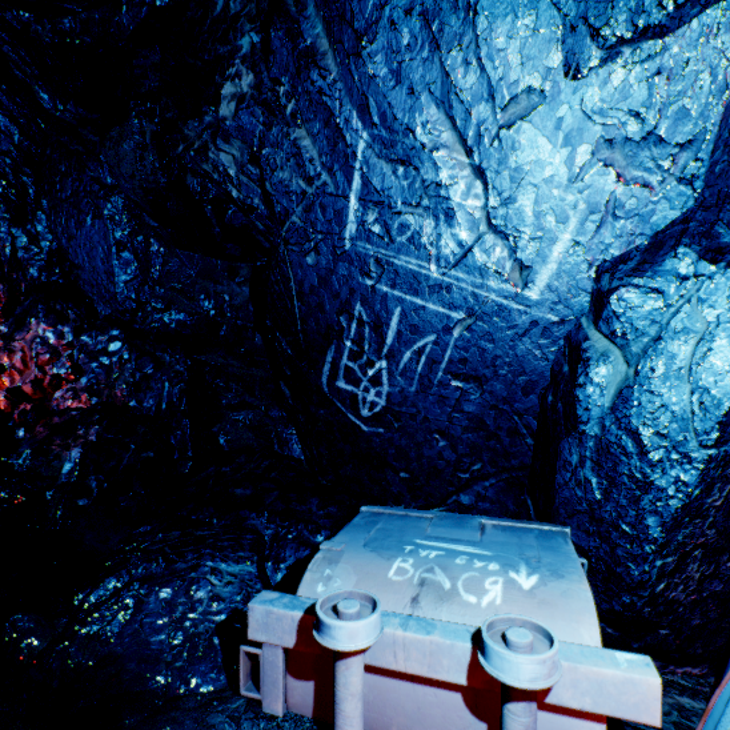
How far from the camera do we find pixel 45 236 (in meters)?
5.29

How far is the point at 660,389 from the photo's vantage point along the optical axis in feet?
6.85

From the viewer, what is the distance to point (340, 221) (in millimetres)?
2751

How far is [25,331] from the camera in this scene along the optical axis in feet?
16.7

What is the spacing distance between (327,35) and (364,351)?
182 cm

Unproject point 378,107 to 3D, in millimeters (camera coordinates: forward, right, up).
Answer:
(2380, 81, 1390)

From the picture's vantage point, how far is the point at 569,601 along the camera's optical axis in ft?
5.72

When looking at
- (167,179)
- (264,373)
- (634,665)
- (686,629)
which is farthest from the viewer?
(264,373)

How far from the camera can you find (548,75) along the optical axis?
2064 millimetres

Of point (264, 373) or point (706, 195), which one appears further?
point (264, 373)

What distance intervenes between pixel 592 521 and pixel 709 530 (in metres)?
0.54

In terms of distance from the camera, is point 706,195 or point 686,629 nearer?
point 706,195

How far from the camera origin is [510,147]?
225cm

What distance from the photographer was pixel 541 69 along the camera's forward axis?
81.2 inches

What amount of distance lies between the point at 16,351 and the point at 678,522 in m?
6.41

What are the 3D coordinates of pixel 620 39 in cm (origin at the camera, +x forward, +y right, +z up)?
(187, 110, 139)

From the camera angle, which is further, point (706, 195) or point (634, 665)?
point (706, 195)

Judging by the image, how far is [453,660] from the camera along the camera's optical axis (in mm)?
1591

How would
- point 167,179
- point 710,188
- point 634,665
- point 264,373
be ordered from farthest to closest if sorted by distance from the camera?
point 264,373 → point 167,179 → point 710,188 → point 634,665

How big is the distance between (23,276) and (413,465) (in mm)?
5318

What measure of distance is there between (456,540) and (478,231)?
178 centimetres

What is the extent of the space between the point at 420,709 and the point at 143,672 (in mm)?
1385

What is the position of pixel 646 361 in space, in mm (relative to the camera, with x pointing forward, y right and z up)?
(2127, 1435, 13)
